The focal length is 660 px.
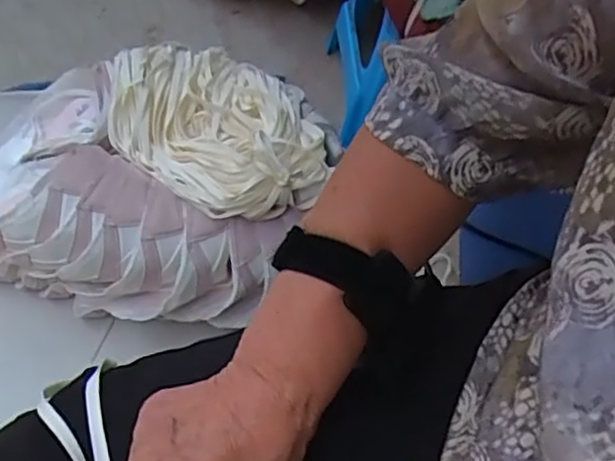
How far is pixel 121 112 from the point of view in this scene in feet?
2.534

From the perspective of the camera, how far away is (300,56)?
1101mm

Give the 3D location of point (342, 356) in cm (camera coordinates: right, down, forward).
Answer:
(1.6, 6.0, 32.0)

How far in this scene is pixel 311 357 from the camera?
31.5 centimetres

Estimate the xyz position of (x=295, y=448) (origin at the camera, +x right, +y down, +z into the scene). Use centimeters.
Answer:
(-0.6, 10.5, 31.9)

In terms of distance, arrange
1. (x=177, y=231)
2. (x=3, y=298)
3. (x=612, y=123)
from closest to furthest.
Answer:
(x=612, y=123), (x=177, y=231), (x=3, y=298)

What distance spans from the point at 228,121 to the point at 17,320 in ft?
1.127

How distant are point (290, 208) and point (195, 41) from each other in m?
0.550

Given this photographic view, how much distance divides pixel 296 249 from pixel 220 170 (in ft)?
1.176

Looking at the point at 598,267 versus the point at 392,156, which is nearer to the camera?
the point at 598,267

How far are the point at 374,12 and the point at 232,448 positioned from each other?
906 millimetres

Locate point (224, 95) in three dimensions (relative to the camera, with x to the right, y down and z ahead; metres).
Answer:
(-0.100, -0.161, 0.780)

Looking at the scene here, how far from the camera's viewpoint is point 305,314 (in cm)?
32.0

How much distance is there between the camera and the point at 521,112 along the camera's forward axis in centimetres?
30.9

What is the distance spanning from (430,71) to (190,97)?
49.9 centimetres

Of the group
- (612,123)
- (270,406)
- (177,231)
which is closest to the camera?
(612,123)

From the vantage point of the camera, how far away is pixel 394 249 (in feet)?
1.095

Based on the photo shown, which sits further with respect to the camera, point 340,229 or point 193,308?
point 193,308

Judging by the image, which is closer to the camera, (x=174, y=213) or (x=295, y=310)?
(x=295, y=310)

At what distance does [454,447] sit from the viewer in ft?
1.220

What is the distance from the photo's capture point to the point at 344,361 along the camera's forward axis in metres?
0.322

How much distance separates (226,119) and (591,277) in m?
0.545

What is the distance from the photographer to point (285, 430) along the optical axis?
0.313 m
